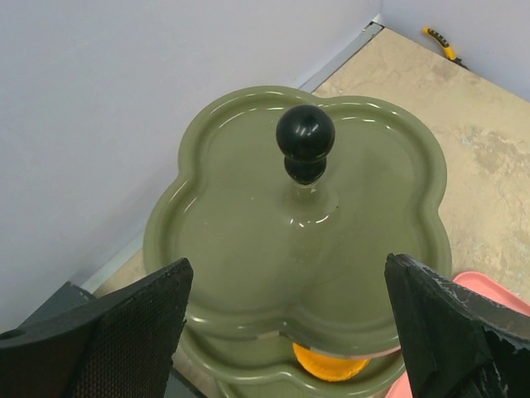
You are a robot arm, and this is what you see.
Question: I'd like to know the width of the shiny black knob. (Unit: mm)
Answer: 27 millimetres

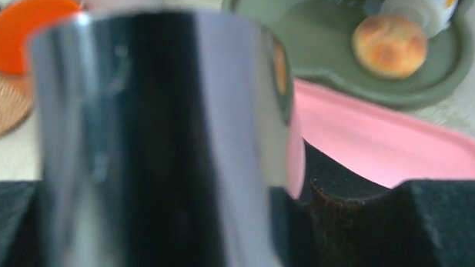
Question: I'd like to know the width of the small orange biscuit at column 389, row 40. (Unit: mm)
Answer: 63 millimetres

